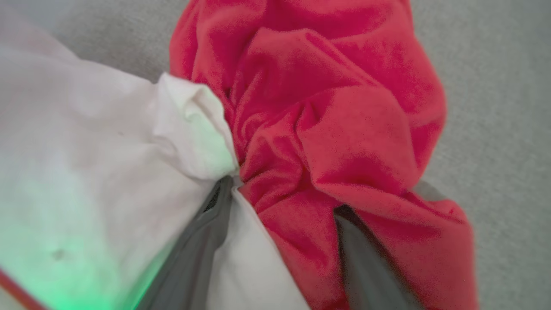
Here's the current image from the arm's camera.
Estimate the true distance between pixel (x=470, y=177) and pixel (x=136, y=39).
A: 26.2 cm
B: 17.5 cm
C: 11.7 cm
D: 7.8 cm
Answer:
B
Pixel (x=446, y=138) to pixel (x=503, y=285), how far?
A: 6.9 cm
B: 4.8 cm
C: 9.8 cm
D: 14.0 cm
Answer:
A
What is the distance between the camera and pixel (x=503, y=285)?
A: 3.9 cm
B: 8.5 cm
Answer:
B
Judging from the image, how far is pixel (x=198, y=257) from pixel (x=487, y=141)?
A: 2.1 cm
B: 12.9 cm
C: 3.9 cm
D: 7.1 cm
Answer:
B
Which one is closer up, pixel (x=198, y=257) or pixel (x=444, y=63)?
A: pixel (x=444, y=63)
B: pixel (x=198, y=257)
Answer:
B
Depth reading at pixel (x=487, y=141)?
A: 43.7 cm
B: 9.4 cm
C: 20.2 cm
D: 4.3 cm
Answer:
B
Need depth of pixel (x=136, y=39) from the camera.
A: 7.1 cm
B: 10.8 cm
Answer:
B
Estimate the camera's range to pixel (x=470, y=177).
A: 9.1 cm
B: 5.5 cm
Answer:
A
